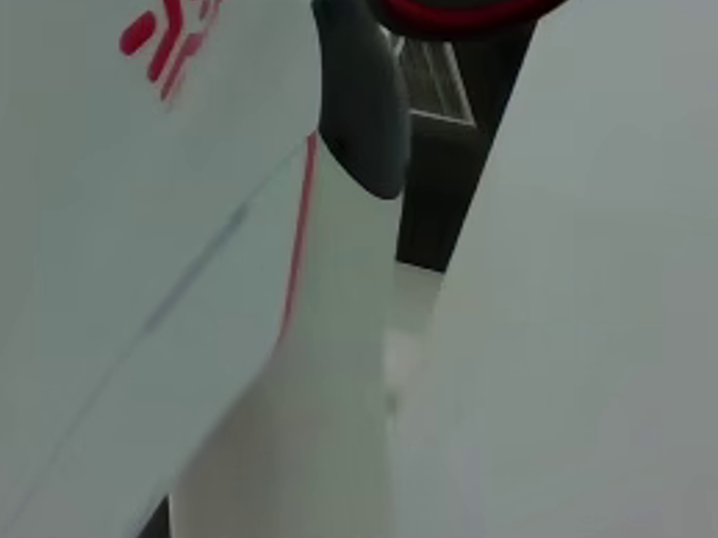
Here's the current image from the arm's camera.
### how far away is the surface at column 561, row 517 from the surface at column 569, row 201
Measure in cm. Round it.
18 centimeters

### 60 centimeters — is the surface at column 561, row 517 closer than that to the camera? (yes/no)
no

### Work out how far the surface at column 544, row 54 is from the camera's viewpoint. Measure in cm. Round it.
96 centimeters

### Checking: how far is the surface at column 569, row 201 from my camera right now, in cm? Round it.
92 centimeters

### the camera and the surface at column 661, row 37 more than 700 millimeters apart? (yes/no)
yes

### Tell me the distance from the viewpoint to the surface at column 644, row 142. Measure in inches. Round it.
36 inches

